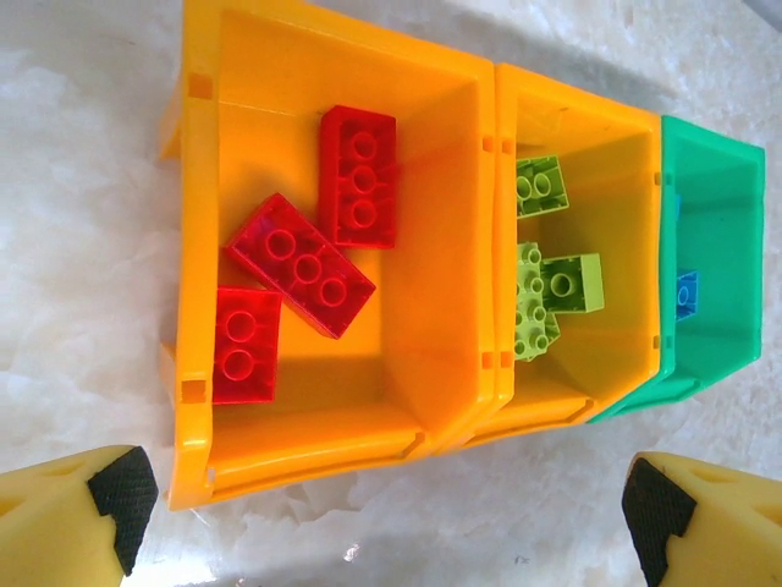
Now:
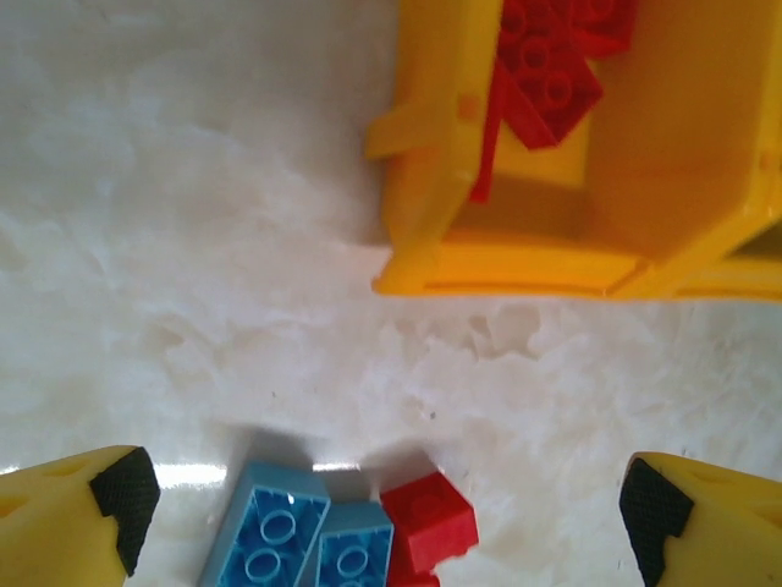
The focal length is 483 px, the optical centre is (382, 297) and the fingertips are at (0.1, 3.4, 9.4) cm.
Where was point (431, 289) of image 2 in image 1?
[223, 493]
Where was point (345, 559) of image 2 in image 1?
out of view
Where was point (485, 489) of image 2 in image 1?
out of view
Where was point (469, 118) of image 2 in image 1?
[196, 399]
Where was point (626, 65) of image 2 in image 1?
[400, 255]
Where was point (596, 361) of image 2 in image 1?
[418, 500]
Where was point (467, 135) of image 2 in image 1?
[195, 411]
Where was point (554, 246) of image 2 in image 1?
[333, 439]
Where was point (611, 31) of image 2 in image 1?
[377, 235]
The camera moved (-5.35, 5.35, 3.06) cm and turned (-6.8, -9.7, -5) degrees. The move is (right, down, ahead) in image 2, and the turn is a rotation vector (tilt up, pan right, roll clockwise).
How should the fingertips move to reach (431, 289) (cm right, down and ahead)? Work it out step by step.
Match in image 1: (223, 493)
Lens distortion: small
With the camera's turn undone = (223, 493) rotated by (6.8, 9.7, 5) degrees = (301, 413)
Disparity in x = 301 - 431 = -130 px
Pixels from centre = 301 - 382 = -81 px
Depth = (focal length * move right - pixels from centre * move ahead) / disparity = (483 * (-5.35) - (-81) * 3.06) / (-130) = (-2584.05 - (-247.86)) / (-130) = -2336.19 / (-130) = 18.0 cm
Right of the camera = (x - centre x) * depth / focal length = (431 - 382) * 18.0 / 483 = 1.8 cm
Down from the camera = (y - centre y) * depth / focal length = (289 - 297) * 18.0 / 483 = -0.3 cm
From the fingertips = (right, down, depth) - fingertips = (1.8, -0.3, 18.0) - (0.1, 3.4, 9.4) = (1.7, -3.7, 8.6) cm
Between the fingers? no
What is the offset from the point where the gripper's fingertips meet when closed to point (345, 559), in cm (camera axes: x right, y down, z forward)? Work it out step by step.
Match in image 1: out of view, so can't triangulate
Depth by eye ~ 19.7 cm
Right of the camera = (x - centre x) * depth / focal length = (345 - 382) * 19.7 / 483 = -1.5 cm
Down from the camera = (y - centre y) * depth / focal length = (559 - 297) * 19.7 / 483 = 10.7 cm
From the fingertips = (right, down, depth) - fingertips = (-1.5, 10.7, 19.7) - (0.1, 3.4, 9.4) = (-1.6, 7.3, 10.3) cm
Between the fingers? no
